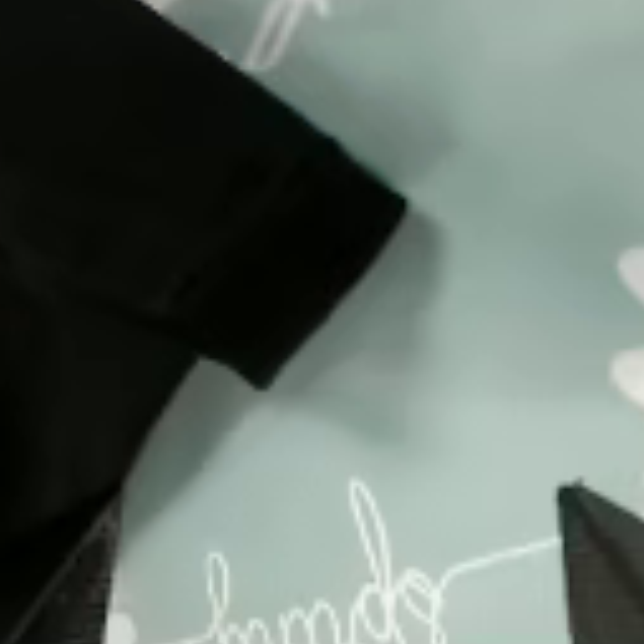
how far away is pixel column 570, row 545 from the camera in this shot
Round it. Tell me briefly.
Estimated at 19 centimeters.
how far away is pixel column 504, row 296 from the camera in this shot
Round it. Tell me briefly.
Estimated at 22 centimeters.
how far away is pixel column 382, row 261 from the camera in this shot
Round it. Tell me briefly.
Estimated at 24 centimeters.
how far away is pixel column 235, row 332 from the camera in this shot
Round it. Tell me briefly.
Estimated at 27 centimeters.
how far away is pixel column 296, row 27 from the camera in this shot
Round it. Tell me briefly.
Estimated at 23 centimeters.
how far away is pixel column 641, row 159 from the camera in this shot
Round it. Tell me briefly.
Estimated at 19 centimeters.
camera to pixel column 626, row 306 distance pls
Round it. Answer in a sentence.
It's 21 centimeters away.
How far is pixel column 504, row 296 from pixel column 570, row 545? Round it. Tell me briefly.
Roughly 6 centimeters.
